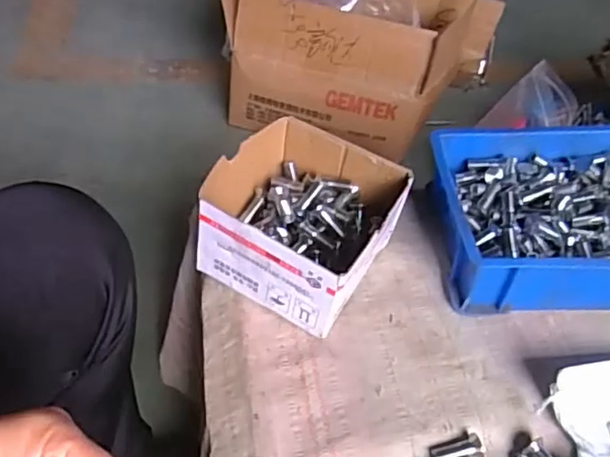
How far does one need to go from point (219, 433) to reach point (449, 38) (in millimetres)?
832

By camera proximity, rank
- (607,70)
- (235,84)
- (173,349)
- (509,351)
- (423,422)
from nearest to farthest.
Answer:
1. (423,422)
2. (509,351)
3. (173,349)
4. (235,84)
5. (607,70)

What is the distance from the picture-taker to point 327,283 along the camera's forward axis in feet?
1.460

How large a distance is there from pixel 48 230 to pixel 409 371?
288mm

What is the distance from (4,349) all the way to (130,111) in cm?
89.8

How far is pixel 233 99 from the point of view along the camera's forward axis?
114.9 centimetres

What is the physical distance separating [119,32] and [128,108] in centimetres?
33.0

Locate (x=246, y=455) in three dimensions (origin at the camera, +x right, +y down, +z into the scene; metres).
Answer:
(-0.040, 0.156, 0.423)

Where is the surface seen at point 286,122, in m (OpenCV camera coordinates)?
(-0.017, -0.098, 0.563)

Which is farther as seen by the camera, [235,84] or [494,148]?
[235,84]

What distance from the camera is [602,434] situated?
0.469 m

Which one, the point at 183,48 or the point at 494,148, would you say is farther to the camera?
the point at 183,48

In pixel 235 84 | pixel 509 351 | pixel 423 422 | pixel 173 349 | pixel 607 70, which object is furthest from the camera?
pixel 607 70

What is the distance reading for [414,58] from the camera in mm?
1025

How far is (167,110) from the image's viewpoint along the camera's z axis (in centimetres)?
121.1

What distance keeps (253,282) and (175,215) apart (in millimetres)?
584

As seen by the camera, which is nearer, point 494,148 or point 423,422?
point 423,422

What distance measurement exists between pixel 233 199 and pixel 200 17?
1.056 m

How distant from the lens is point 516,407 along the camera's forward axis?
47.8 cm

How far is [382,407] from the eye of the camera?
1.514 feet

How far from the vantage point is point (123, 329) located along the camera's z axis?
44.3cm

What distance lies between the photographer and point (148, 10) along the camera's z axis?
1492 mm

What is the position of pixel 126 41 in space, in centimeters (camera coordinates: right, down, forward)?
(-41.7, -43.9, 142.4)
